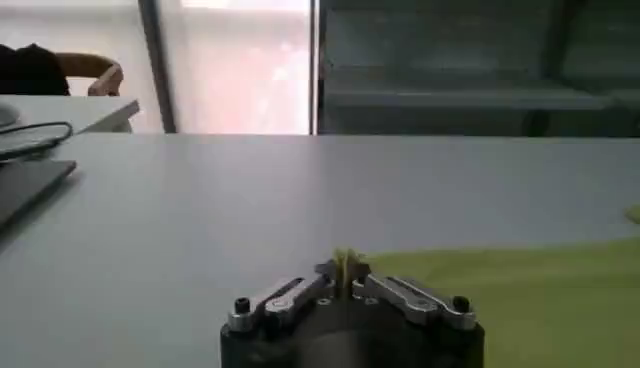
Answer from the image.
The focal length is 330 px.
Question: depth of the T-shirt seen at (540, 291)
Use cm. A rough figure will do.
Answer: 21

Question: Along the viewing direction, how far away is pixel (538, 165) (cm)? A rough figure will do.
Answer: 39

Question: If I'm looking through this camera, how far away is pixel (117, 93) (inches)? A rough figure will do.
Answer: 47

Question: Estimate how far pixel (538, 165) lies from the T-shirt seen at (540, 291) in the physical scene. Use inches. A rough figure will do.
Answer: 9

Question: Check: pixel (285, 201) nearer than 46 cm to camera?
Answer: yes

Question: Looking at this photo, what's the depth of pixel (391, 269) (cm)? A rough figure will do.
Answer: 22

